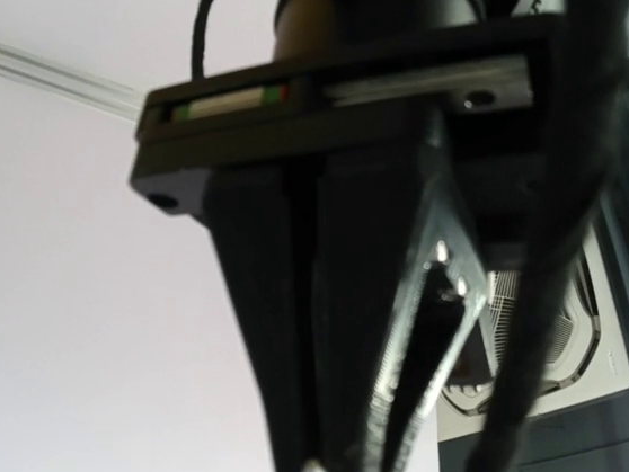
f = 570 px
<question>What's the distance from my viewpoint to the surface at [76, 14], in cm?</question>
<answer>roughly 66.7 cm</answer>
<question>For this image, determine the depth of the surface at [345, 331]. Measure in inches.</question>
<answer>roughly 3.9 in</answer>
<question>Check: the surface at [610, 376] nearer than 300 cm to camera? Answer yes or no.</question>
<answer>yes</answer>
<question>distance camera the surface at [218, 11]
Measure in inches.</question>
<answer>roughly 26.5 in</answer>
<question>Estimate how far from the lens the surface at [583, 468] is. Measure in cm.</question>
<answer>roughly 280.1 cm</answer>
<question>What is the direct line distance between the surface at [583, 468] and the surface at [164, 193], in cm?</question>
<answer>roughly 330.0 cm</answer>
